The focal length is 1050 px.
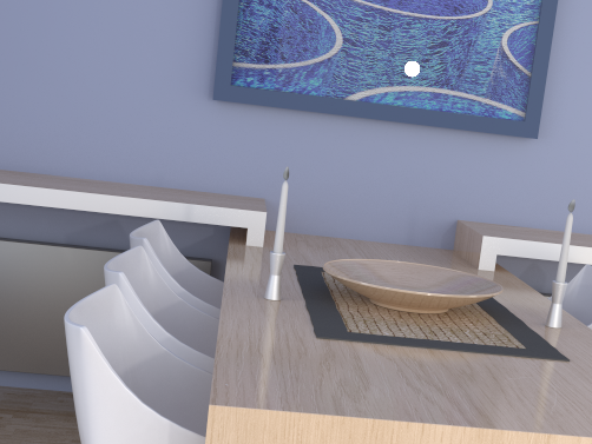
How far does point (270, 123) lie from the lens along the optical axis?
404 centimetres

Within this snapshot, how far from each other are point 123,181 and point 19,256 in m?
0.47

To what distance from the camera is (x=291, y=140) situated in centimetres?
405

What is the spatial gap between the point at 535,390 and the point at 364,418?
479 mm

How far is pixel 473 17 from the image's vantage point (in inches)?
156

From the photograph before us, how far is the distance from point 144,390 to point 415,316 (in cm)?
75

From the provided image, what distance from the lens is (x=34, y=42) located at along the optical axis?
3.96 meters

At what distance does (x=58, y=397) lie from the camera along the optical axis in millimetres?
4043

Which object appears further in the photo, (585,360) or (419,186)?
(419,186)

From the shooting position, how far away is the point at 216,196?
13.0ft

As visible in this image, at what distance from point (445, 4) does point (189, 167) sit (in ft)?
3.77

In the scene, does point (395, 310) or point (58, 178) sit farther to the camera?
point (58, 178)

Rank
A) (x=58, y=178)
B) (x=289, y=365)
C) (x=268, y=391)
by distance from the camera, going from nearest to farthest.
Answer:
(x=268, y=391), (x=289, y=365), (x=58, y=178)

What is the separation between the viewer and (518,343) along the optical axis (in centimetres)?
251

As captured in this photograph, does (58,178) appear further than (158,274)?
Yes

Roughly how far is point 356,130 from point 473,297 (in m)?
1.54

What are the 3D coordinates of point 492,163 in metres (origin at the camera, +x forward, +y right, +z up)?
(4.09, 0.77, 0.23)

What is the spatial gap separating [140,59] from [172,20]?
19cm

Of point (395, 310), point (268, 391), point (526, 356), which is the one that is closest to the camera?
point (268, 391)

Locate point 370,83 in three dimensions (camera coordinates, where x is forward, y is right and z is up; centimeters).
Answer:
(397, 28, 52)

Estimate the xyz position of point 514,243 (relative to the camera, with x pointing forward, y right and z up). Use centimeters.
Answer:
(367, 78, -7)

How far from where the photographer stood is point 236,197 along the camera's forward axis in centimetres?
400

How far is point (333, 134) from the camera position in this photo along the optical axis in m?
4.05
